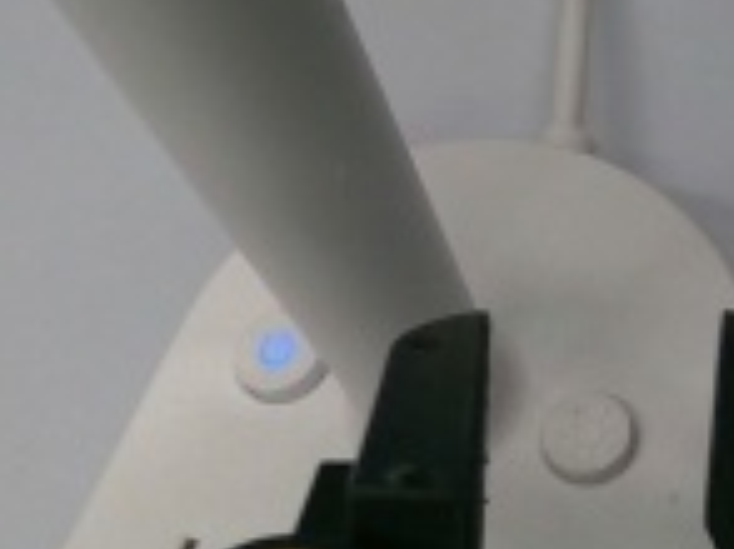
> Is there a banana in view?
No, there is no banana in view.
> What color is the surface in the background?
Pale bluish grey
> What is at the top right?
A thin white cord
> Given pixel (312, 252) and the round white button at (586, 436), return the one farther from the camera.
The round white button at (586, 436).
